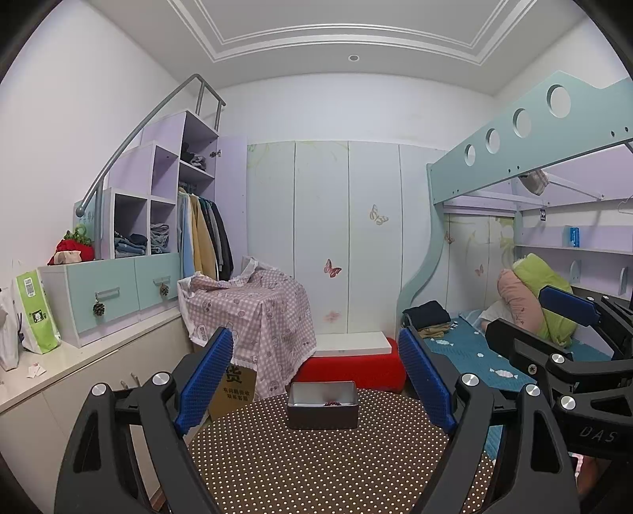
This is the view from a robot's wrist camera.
Judging by eye, the spot at <427, 457> is 0.3 metres from the camera.
The estimated distance from the spot at <299, 161> to the spot at <427, 457> is 1.9 metres.
In this photo, of the spot at <340, 434> and the spot at <299, 161>, the one closer to the camera is the spot at <340, 434>.
The depth of the spot at <410, 154> is 1.7 metres.
